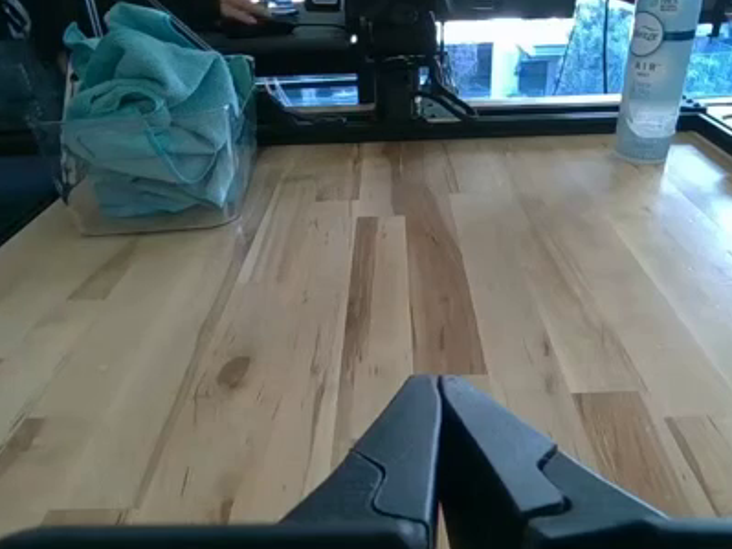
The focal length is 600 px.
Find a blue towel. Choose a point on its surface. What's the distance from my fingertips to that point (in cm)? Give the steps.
Where the fingertips would meet: at (442, 400), depth ≈ 10.9 cm
Blue towel: at (151, 129), depth ≈ 47.0 cm
Ahead = object depth - fingertip depth = 47.0 - 10.9 = 36.1 cm
Right of the fingertips ≈ -19.5 cm
Down from the fingertips ≈ -15.3 cm
Straight-line distance = √(ahead² + right² + down²) = √(36.1² + (-19.5)² + (-15.3)²) = 43.8 cm
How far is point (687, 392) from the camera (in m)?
0.332
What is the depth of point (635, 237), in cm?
49.2
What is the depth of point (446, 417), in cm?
8.7
